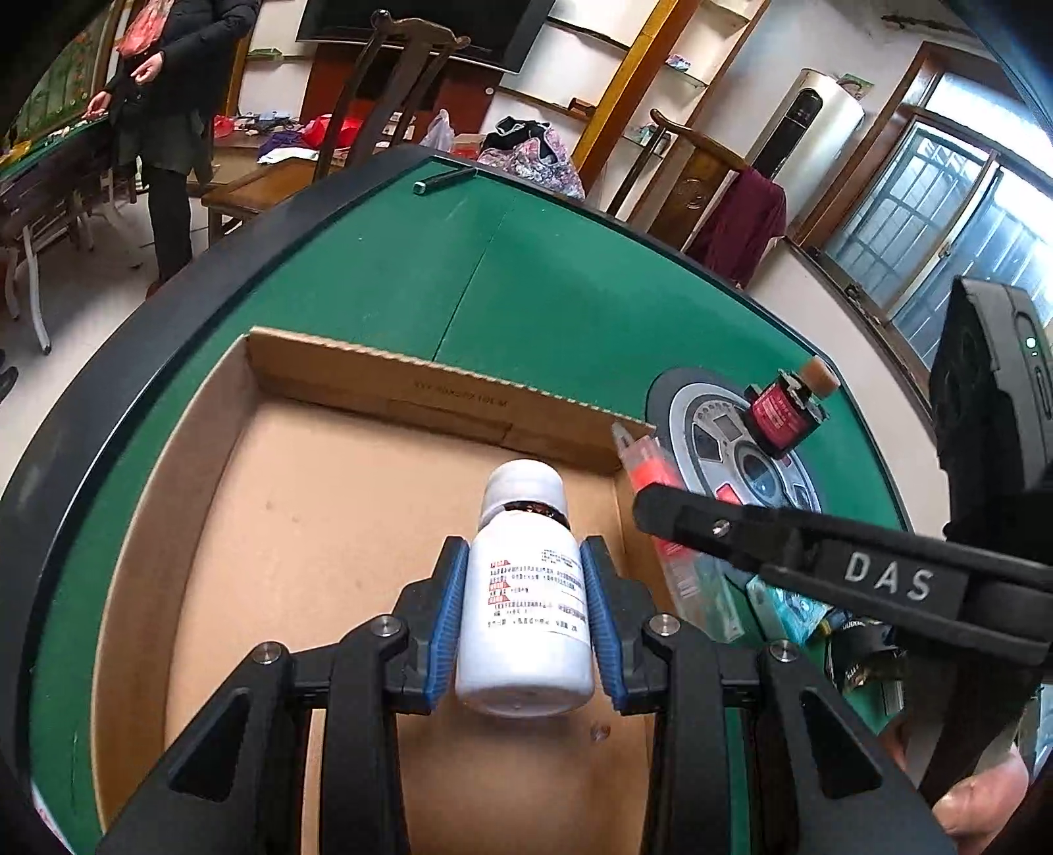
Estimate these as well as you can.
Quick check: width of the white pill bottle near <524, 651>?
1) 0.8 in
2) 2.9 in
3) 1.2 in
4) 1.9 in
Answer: 3
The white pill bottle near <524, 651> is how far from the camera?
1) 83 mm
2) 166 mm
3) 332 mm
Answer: 1
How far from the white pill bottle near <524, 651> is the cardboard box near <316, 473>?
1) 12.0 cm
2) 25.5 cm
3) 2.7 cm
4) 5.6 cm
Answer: 1
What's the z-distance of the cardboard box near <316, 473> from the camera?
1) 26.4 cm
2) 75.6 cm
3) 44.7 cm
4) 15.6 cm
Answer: 4
